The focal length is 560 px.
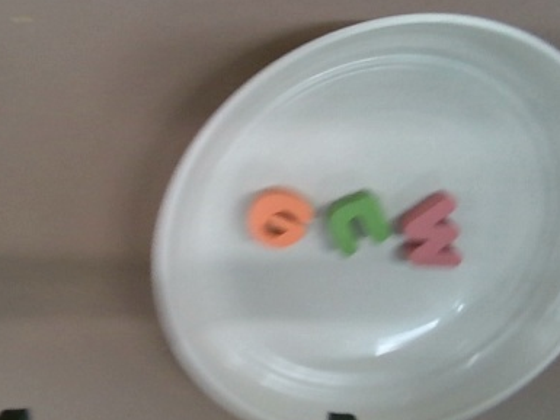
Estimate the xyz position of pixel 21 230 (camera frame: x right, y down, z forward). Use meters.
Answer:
(-0.113, 0.009, 0.236)

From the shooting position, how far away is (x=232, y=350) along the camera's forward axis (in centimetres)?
26.2

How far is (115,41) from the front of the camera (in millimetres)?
213

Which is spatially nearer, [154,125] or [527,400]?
[154,125]

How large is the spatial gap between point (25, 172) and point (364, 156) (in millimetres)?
142

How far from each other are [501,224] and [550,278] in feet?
0.12

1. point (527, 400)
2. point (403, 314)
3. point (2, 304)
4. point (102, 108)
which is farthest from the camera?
point (527, 400)

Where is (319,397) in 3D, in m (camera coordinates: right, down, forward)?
(0.019, 0.094, 0.281)

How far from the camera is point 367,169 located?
0.24m

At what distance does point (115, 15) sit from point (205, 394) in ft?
0.62

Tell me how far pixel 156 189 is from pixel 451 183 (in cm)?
12.8

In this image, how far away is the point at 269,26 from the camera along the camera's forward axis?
8.67 inches

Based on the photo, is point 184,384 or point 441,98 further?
point 184,384

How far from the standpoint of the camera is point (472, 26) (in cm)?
21.2

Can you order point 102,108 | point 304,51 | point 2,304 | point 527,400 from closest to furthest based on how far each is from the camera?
point 304,51 < point 102,108 < point 2,304 < point 527,400

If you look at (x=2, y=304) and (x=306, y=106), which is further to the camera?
(x=2, y=304)

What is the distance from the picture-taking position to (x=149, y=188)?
238 millimetres

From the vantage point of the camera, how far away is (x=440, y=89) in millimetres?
233

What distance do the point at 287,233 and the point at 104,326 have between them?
10.0 cm

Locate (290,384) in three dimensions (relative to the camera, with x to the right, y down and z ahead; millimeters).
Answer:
(5, 86, 276)

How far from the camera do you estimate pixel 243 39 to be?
0.723 ft

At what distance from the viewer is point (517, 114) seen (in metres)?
0.24

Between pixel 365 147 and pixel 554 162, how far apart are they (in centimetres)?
8.1
